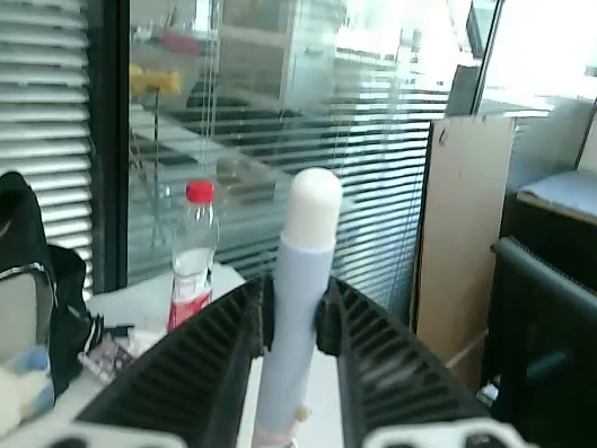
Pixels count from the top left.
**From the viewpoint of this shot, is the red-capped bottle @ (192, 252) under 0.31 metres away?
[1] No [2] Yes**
[1] No

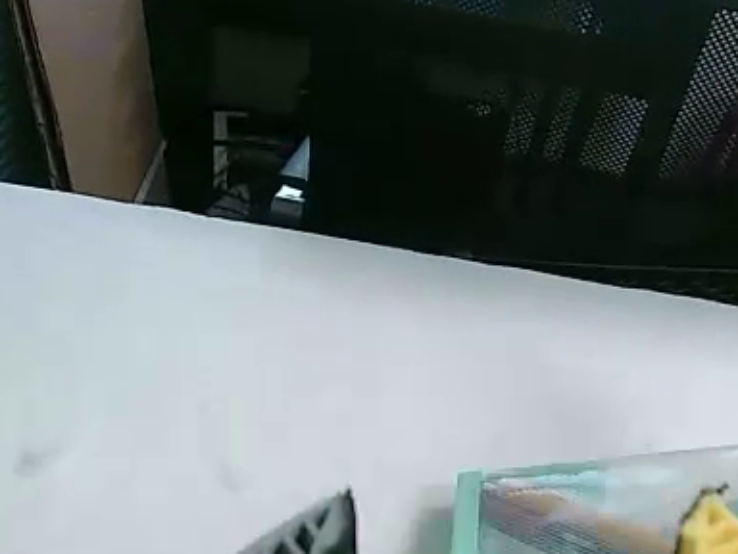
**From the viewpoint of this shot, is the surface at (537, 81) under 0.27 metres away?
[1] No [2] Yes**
[1] No

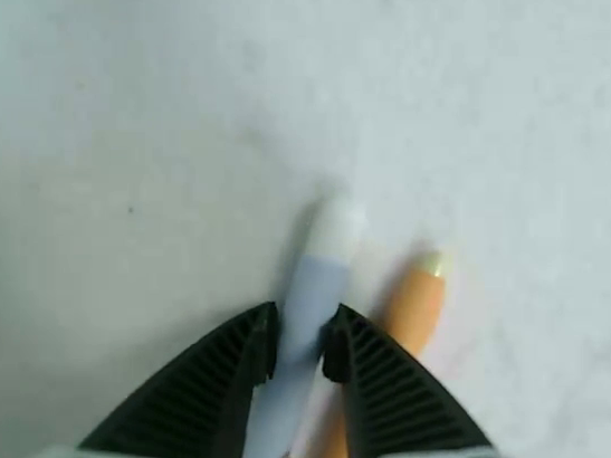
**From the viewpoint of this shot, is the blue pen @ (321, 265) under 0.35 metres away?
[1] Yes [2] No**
[1] Yes

